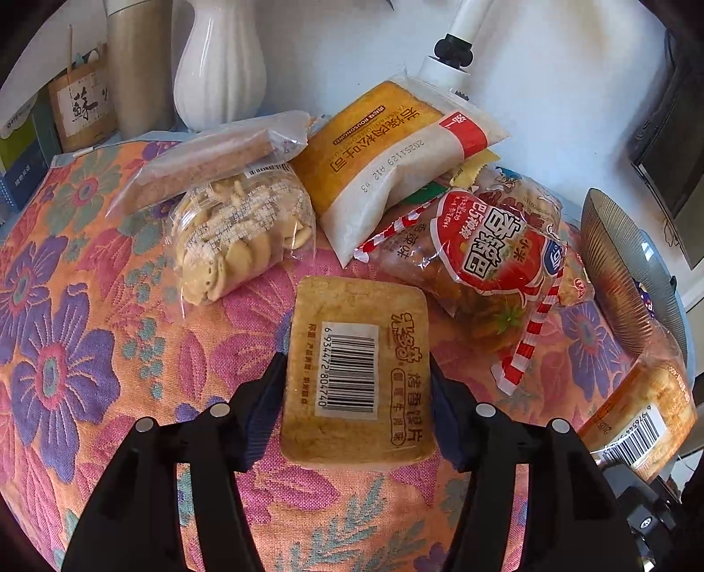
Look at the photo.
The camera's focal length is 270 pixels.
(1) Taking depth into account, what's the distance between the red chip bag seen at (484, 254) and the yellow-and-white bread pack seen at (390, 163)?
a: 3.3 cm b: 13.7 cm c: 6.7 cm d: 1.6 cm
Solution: c
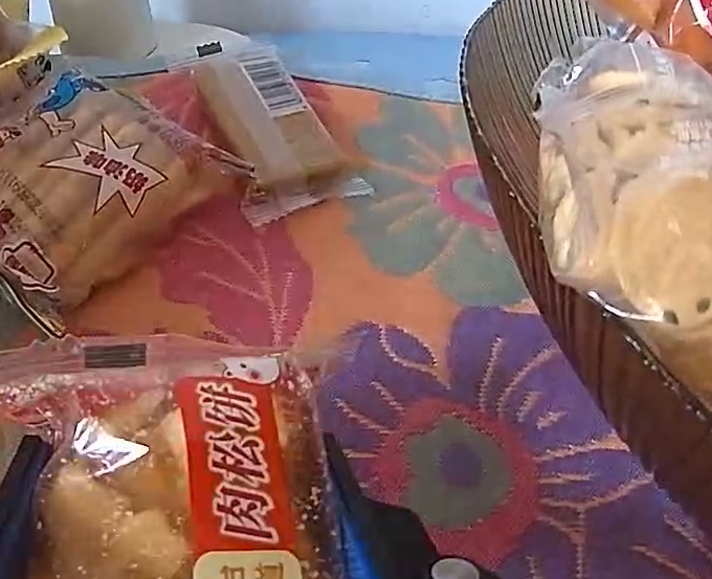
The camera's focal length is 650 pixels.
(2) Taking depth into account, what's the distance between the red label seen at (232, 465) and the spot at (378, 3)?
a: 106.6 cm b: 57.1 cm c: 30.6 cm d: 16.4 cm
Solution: c
